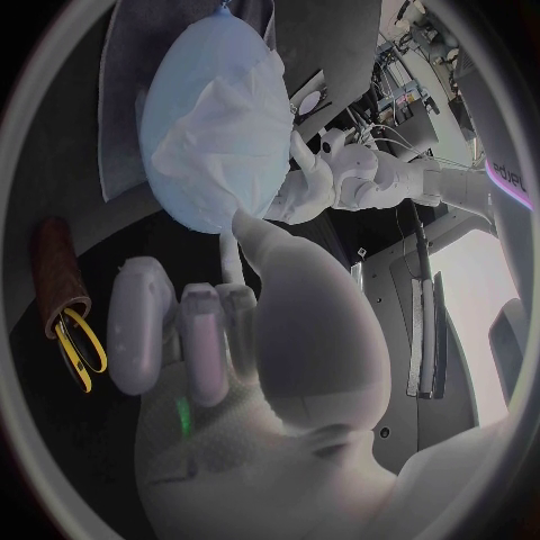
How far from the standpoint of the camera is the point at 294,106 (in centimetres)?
30.5

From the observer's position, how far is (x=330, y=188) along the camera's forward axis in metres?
0.236

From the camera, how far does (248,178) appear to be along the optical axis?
0.118 m

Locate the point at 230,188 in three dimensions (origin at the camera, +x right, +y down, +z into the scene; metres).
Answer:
(-0.029, -0.052, 0.114)

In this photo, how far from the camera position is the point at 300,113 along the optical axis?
1.138 feet

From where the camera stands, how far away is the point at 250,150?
104mm

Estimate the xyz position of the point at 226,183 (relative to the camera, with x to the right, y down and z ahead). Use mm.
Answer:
(-31, -54, 110)

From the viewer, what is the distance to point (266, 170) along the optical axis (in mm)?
124

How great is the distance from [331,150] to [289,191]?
99 mm

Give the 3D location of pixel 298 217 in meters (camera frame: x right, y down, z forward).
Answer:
(0.063, -0.080, 0.283)

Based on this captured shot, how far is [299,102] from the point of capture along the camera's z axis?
30.1 centimetres

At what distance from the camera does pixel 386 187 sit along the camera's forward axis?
0.232 metres

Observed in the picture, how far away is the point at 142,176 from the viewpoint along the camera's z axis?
183 mm
